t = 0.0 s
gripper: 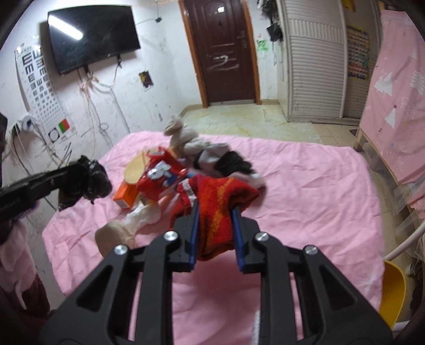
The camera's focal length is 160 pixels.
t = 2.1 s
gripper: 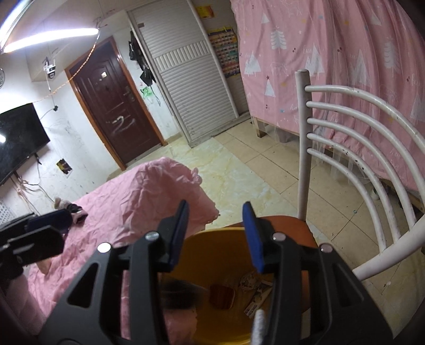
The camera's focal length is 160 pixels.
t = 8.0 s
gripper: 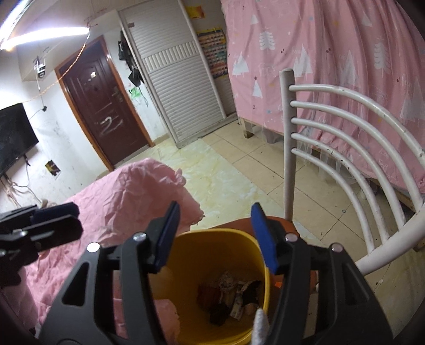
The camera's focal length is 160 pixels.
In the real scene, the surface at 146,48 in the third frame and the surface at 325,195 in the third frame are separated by 217.2cm, point to point.
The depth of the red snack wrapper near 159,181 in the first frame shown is 18.5cm.
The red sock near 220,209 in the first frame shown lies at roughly 10.4cm from the camera.
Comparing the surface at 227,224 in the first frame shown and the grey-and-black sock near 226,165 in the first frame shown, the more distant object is the grey-and-black sock near 226,165 in the first frame shown.
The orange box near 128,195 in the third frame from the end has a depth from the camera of 21.8cm.
